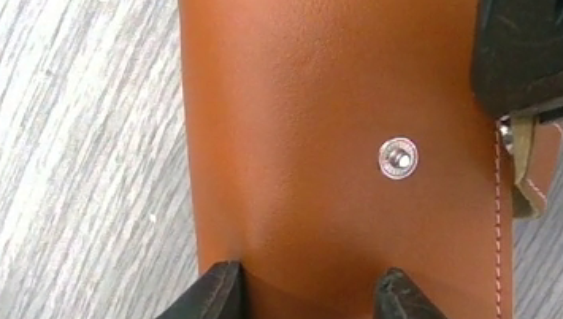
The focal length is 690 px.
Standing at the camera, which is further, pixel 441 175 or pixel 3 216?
pixel 3 216

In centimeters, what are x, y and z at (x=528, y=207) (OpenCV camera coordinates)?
(5.4, 1.1, 14.8)

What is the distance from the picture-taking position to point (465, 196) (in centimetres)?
14.0

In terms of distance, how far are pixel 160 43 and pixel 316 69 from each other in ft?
0.162

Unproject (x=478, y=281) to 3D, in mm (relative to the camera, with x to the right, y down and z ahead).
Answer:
(43, 27, 146)

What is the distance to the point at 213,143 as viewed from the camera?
139mm

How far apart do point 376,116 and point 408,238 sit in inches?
1.06

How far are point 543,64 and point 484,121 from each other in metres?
0.033

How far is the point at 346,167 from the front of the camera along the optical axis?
5.35 inches

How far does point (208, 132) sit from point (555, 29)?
0.224ft

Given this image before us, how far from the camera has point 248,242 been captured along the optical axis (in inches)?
5.52

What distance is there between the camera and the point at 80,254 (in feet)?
0.562

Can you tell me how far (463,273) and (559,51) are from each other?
0.196 feet

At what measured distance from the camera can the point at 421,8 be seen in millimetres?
130

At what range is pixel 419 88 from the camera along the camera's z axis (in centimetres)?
13.4

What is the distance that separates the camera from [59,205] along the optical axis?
0.169m

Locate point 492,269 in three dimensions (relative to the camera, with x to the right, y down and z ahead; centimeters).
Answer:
(4.6, 2.4, 14.6)

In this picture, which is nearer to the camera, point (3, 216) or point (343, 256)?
point (343, 256)

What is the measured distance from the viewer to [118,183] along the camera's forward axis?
0.555ft

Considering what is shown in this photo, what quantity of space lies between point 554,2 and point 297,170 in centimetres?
5.7
